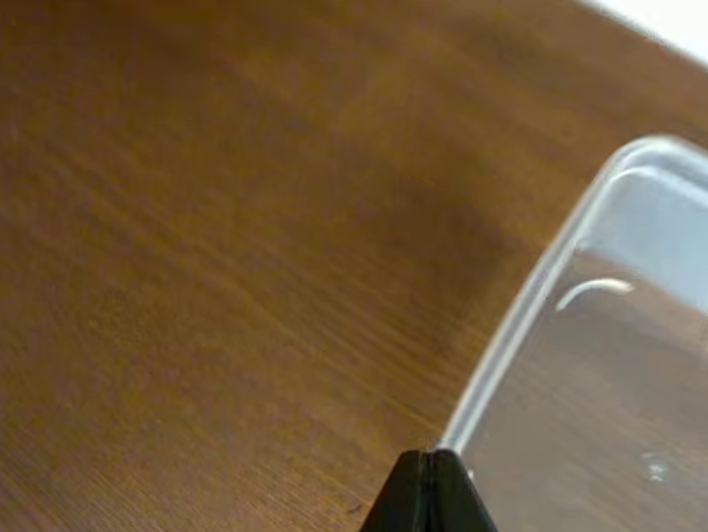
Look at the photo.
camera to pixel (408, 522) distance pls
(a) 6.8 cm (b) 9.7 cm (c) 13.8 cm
(a)
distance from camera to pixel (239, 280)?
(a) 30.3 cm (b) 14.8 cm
(a)
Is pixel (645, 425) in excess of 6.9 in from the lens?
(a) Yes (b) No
(a)
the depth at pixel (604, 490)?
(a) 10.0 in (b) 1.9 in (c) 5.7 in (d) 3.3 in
(a)
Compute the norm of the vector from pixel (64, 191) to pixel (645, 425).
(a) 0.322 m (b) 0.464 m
(a)
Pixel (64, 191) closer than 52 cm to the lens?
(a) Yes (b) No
(a)
